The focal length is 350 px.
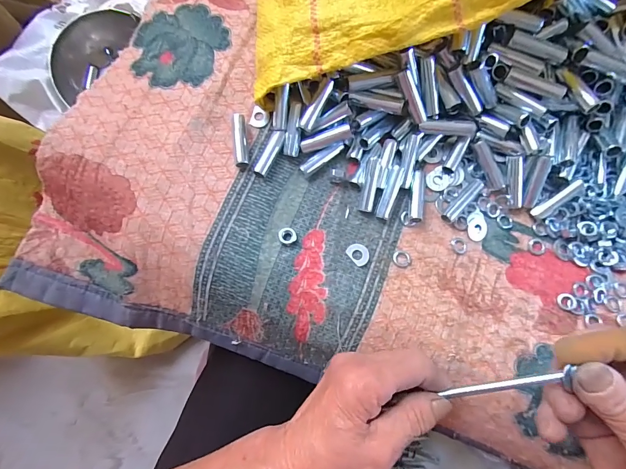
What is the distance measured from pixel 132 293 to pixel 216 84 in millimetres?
188

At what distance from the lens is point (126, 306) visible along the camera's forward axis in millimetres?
294

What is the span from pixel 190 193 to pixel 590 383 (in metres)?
0.28

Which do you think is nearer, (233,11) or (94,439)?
(233,11)

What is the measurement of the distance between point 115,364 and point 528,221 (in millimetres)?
759

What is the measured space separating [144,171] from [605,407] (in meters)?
0.33

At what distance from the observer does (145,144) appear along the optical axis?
10.98 inches

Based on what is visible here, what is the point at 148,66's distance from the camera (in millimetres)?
306

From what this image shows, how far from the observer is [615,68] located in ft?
0.84

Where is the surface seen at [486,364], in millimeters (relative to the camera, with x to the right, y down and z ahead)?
(129, 97, 260)

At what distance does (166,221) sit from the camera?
269mm

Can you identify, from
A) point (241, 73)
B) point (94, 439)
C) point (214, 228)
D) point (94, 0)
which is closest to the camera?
point (214, 228)

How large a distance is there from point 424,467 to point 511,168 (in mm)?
601

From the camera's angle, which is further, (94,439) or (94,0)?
(94,439)

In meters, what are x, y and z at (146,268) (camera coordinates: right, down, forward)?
(-0.134, 0.027, 0.281)

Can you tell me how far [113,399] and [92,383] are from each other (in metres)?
0.05

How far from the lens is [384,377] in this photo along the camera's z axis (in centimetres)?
20.9

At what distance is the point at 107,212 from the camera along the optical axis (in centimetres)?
27.3

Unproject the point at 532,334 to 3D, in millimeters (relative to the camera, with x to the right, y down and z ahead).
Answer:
(168, 77, 268)

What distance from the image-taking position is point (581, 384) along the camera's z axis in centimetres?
19.1

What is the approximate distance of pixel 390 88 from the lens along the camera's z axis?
0.922ft

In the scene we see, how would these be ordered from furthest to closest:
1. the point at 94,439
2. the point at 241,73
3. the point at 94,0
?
1. the point at 94,439
2. the point at 94,0
3. the point at 241,73

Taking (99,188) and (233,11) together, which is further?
(233,11)
